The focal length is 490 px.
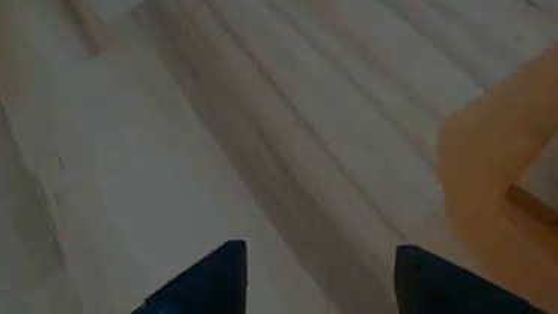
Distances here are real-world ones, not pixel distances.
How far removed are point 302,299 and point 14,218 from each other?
0.188m

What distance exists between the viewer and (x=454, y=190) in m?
0.256

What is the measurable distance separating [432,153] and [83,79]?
241 mm

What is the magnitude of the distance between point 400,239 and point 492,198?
5.1cm

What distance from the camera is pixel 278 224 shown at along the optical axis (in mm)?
267

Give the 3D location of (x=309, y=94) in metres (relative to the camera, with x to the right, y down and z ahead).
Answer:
(0.019, -0.038, 0.305)

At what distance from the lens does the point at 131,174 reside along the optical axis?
30.1 cm

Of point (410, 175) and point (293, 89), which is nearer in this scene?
point (410, 175)

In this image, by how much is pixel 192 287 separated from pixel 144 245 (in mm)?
206

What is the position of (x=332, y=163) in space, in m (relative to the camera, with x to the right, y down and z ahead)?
(0.030, 0.004, 0.279)

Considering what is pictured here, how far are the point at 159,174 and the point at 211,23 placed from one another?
0.395 feet

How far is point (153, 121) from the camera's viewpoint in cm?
31.8

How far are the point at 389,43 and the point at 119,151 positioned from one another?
0.604 ft

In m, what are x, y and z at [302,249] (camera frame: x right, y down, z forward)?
(0.012, 0.049, 0.257)

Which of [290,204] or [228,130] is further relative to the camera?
[228,130]

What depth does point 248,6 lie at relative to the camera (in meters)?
0.353

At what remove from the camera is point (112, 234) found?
28.3 centimetres

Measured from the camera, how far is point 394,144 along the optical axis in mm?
278

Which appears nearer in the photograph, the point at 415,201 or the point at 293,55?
the point at 415,201

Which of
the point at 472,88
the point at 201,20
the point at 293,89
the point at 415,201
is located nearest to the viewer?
the point at 415,201

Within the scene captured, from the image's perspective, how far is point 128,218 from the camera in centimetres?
28.7

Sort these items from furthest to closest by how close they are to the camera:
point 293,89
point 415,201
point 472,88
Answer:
point 293,89, point 472,88, point 415,201

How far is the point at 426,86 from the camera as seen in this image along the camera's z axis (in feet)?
0.958
